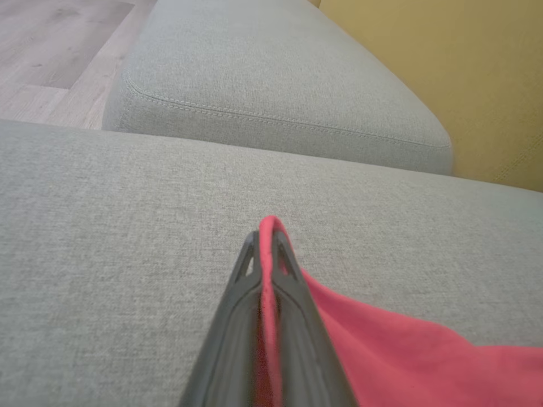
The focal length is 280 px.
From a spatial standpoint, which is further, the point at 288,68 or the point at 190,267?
the point at 288,68

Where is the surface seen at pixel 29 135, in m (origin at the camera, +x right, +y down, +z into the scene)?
(-0.163, -0.046, 0.179)

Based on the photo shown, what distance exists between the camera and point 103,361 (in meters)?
0.092

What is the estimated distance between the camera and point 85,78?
3.110ft

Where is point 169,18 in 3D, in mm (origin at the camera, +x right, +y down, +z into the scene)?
(-184, -336, 501)

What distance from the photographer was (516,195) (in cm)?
30.7

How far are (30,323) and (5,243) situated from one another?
44 millimetres

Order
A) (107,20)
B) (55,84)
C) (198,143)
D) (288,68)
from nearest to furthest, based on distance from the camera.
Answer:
(198,143), (288,68), (55,84), (107,20)

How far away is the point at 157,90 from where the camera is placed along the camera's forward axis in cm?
33.3

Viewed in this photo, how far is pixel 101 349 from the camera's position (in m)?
0.094

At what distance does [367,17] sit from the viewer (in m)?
0.850

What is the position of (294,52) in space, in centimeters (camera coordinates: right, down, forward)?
(3.8, -25.1, 46.6)

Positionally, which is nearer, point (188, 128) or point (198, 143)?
point (198, 143)

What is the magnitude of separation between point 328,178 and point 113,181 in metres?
0.151

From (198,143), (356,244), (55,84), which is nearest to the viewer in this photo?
(356,244)

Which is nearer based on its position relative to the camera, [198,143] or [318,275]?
[318,275]

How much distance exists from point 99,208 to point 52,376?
0.081m

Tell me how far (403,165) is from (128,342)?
0.438m

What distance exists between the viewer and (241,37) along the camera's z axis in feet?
1.513

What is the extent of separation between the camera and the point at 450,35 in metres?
0.568

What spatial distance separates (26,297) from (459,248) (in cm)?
24.0

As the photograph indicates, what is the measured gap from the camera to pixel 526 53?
432 mm

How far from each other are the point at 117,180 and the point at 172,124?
0.623 feet
